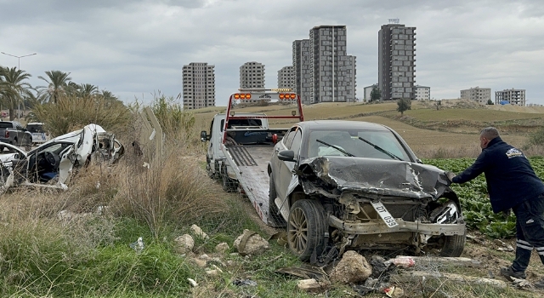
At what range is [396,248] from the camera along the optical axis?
20.6 ft

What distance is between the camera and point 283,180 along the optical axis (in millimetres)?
7754

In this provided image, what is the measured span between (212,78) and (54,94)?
22820 millimetres

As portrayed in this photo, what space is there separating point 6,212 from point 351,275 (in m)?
3.76

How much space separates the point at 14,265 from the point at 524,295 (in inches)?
197

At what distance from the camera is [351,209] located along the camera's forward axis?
591cm

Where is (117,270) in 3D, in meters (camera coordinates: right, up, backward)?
(-1.47, -1.16, -4.87)

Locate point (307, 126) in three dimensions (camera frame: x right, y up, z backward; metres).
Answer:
(0.54, 0.34, -7.76)

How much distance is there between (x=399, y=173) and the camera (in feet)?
20.2

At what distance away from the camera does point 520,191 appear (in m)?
5.90

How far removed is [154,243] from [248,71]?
29.7 metres

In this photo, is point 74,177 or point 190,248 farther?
point 74,177

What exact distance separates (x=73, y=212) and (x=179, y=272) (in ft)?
8.86

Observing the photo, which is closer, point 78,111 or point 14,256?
point 14,256

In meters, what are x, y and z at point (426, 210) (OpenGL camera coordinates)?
(1.92, -0.77, -6.35)

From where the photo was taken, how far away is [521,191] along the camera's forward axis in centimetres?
589

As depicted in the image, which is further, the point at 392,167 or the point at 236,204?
the point at 236,204

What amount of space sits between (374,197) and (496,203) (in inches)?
59.5

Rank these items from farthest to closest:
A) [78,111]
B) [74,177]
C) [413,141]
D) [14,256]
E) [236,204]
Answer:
[413,141] → [78,111] → [74,177] → [236,204] → [14,256]

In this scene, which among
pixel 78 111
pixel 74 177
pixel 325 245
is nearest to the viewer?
pixel 325 245

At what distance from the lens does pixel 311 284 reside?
5.21 metres

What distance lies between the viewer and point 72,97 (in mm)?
21125

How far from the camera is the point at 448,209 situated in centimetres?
620
